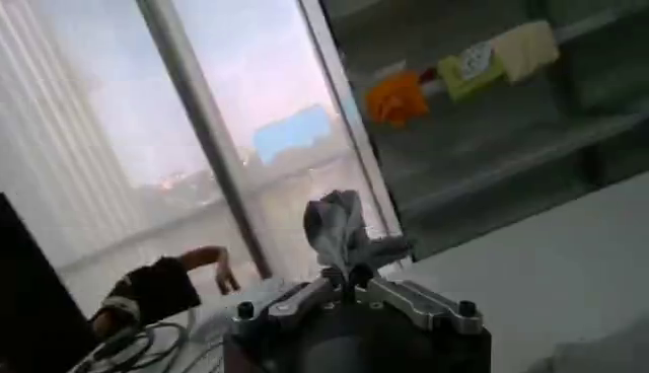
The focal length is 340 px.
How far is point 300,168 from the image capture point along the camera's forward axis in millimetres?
1733

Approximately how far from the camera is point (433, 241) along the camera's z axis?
5.101 ft

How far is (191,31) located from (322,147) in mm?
855

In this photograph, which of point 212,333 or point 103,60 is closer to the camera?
point 212,333

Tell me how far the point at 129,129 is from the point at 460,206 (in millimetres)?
1699

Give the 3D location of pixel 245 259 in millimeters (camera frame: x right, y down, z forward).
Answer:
(-442, 384, 1855)

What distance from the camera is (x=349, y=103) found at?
1.053 meters

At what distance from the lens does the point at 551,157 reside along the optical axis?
3.717 ft

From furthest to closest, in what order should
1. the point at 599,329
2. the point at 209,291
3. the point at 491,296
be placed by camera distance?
the point at 209,291 > the point at 491,296 > the point at 599,329

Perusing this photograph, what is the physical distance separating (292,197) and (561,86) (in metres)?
1.333

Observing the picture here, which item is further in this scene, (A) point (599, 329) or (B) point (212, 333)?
(B) point (212, 333)

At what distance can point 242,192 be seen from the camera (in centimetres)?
177.6

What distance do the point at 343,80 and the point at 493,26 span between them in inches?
35.10

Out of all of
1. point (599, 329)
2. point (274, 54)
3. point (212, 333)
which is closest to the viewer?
point (599, 329)

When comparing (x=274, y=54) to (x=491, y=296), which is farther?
(x=274, y=54)

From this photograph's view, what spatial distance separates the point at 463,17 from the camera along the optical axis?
143.8 centimetres

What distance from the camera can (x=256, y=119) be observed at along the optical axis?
169.8 centimetres

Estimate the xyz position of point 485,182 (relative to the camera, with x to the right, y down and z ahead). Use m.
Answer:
(0.541, -0.026, 1.131)

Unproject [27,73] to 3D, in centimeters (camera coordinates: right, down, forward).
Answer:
(-148.7, -58.6, 166.2)

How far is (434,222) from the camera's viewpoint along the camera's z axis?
1535 mm

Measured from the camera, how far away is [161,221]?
71.98 inches

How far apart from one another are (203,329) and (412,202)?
78.3cm

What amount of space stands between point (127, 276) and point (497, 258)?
1.606 m
